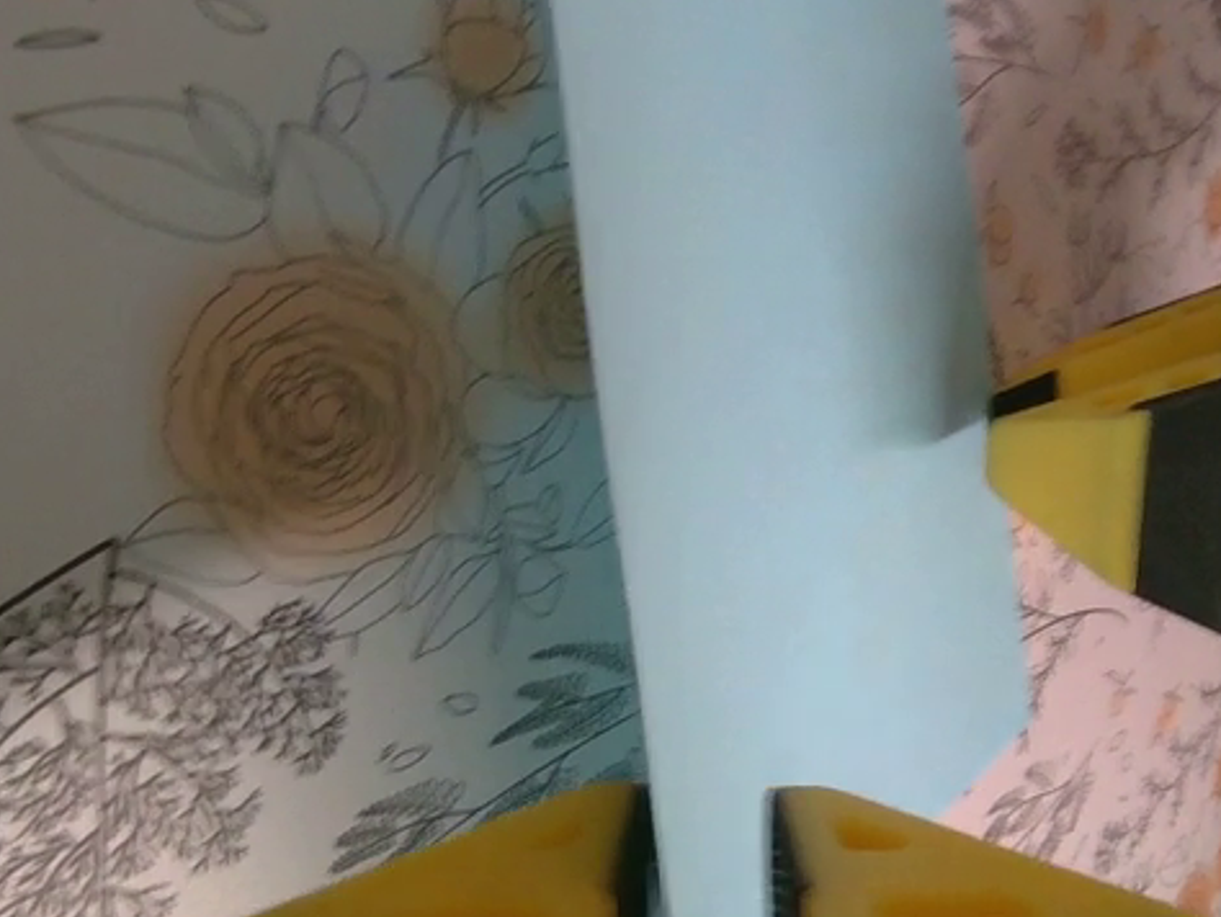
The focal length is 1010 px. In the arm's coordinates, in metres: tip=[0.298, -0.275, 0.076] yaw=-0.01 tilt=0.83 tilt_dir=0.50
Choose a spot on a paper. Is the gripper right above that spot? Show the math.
Paper: pixel (761, 230)
Where the gripper would land: (402, 687)
Error right in the image ≈ 0.069 m
Error up in the image ≈ 0.068 m
Image right, in the arm's axes = (cos(yaw), sin(yaw)) = (cos(-0.01), sin(-0.01)) = (1.000, -0.010)
Image up, in the arm's axes = (-sin(yaw), cos(yaw)) = (0.010, 1.000)
Move = error right × image right + error up × image up = 0.069 × (1.000, -0.010) + 0.068 × (0.010, 1.000) = (0.070, 0.067) m
Goal = tip + move = (0.298, -0.275) + (0.070, 0.067) = (0.368, -0.208) m
Distance to move = √(0.070² + 0.067²) = 0.097 m
Lined up (within 0.02 m)? 0.097 ≥ 0.02, so no
